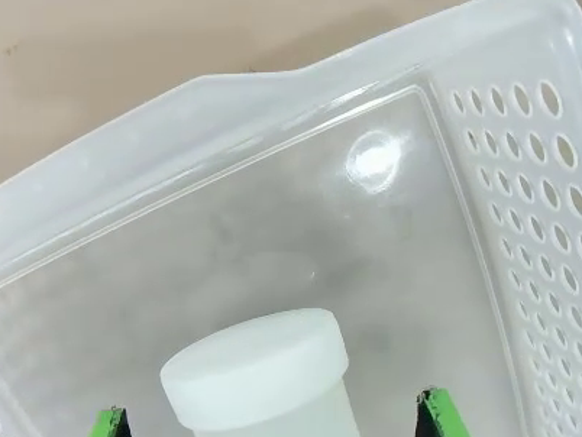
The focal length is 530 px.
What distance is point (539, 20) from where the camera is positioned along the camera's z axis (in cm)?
8.3

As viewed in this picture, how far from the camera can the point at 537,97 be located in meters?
0.104

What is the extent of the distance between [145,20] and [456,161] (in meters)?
0.106

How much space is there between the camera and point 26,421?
0.563ft

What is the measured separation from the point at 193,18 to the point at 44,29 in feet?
0.159

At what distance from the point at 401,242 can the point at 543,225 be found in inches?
1.98

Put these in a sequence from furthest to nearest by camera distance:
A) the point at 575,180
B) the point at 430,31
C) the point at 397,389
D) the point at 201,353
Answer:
the point at 397,389
the point at 201,353
the point at 575,180
the point at 430,31

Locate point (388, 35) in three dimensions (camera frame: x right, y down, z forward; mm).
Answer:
(16, -30, 81)

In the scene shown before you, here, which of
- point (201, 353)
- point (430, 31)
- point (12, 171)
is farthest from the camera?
point (12, 171)

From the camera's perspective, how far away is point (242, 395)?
0.116 m

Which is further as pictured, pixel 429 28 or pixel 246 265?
pixel 246 265

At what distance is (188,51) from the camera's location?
153 millimetres

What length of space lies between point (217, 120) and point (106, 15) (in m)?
0.093

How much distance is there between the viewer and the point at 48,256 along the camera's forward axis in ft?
0.525

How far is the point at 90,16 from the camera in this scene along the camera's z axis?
0.148m

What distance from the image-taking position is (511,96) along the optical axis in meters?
0.116

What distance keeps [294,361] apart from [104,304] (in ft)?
0.253

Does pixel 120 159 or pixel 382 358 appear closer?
pixel 120 159

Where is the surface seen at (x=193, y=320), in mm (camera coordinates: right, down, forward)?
(-32, 33, 168)

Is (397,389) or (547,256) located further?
(397,389)

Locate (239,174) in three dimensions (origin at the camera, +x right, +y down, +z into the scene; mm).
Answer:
(-16, -14, 159)

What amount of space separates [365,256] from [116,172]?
101mm

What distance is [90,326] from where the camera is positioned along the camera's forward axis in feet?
0.544
